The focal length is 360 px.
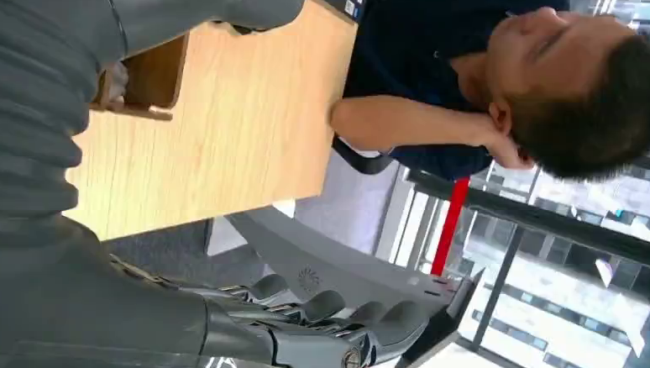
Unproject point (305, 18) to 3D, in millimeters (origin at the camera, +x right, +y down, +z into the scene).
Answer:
(-27, -226, 494)

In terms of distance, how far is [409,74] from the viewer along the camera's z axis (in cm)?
64.6

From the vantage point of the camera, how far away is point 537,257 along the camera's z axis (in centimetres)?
305.0

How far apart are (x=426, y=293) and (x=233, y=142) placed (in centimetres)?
87.5

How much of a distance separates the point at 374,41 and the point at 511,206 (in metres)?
2.47

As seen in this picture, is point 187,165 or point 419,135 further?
point 419,135

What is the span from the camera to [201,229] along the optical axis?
4.925 feet

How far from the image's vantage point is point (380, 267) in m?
1.27

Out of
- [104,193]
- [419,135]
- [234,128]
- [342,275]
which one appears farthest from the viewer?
[342,275]

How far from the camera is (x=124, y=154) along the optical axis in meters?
0.34

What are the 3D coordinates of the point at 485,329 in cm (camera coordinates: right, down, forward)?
(141.8, 128.8, 320.7)

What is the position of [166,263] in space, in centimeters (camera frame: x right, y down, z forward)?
(-62.1, 31.2, 140.5)

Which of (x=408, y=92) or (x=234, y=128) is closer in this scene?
(x=234, y=128)

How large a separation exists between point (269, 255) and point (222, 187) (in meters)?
0.98

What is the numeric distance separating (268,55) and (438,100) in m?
0.32

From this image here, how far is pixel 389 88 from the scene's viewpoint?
651 mm

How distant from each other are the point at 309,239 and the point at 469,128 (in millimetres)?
943

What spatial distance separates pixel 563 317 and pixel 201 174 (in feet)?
11.40

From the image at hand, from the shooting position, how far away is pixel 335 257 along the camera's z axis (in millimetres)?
1313

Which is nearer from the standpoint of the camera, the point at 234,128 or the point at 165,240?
the point at 234,128

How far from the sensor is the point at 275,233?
4.540ft

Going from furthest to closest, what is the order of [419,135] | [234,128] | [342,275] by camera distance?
[342,275]
[419,135]
[234,128]

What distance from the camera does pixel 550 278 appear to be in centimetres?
301.2
